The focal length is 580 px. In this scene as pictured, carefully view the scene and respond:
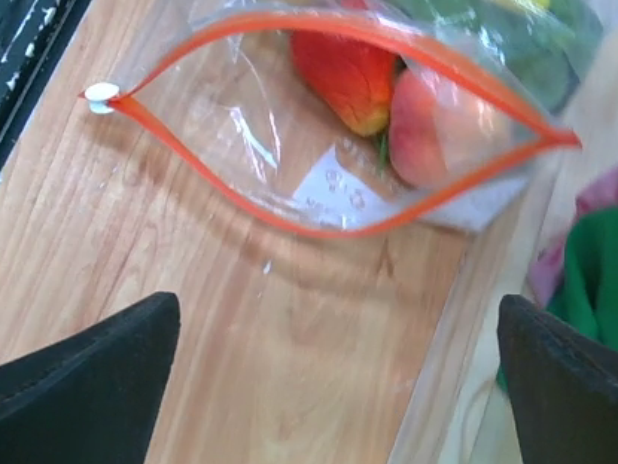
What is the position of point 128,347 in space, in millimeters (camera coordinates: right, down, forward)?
(-37, 24, 122)

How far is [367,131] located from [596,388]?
271 mm

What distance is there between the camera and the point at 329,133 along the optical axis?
1.140 ft

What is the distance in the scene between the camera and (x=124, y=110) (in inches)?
11.13

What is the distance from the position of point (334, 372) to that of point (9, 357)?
0.15 metres

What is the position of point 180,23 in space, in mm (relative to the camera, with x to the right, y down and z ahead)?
(-56, -92, 261)

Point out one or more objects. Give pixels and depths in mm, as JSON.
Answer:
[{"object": "small white slider", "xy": [102, 97], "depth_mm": 282}]

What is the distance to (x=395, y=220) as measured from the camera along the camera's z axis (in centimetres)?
28.2

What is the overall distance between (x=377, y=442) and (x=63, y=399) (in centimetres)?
24.2

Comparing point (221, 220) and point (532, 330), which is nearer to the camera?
point (532, 330)

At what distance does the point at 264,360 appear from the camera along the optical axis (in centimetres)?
30.3

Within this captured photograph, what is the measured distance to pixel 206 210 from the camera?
31.5cm

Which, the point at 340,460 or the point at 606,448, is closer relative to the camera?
the point at 606,448

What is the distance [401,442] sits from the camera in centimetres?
30.5

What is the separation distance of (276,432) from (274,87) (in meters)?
0.19

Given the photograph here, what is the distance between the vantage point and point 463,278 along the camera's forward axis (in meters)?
0.34

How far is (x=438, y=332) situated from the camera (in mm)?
331

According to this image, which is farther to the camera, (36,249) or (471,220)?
(471,220)
